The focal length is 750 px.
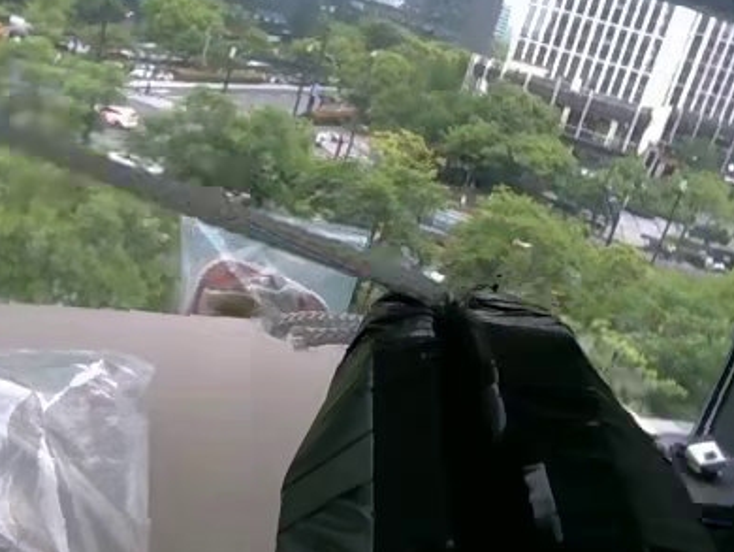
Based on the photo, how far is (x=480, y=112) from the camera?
998mm

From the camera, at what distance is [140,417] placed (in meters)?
0.390

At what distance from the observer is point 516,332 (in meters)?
0.079

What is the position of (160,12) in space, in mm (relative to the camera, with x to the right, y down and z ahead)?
(-247, -316, 876)

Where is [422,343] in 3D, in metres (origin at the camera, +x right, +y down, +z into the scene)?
(0.006, 0.007, 0.080)

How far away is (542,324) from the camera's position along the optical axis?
3.21 inches

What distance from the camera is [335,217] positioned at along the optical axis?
101.6 centimetres

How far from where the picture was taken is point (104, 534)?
31.3 centimetres

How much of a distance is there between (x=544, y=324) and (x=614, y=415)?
0.015m

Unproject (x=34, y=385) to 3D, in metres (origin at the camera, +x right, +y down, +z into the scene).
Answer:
(-0.159, 0.052, 0.356)

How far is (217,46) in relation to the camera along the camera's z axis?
35.64 inches

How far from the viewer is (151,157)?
0.942 metres

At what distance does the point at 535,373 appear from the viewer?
0.237 feet
